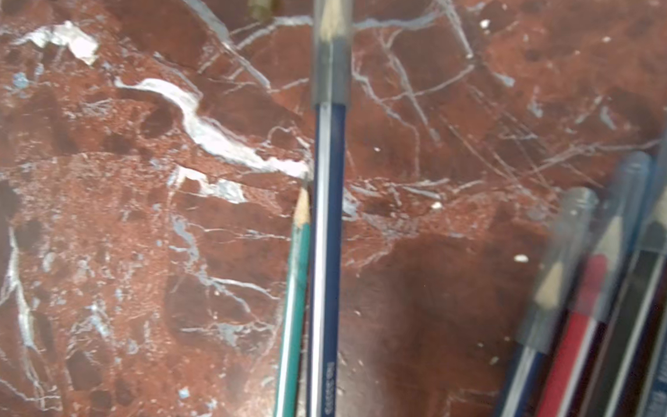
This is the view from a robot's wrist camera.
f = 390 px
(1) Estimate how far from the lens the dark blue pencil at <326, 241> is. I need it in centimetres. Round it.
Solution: Roughly 9 centimetres.
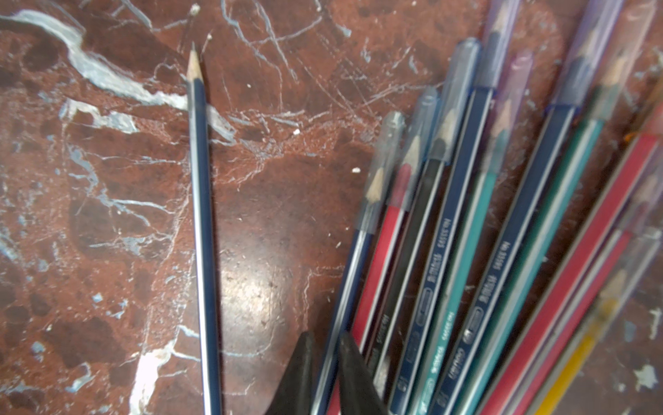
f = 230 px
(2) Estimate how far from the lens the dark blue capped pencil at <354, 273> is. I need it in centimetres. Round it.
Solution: Roughly 10 centimetres.
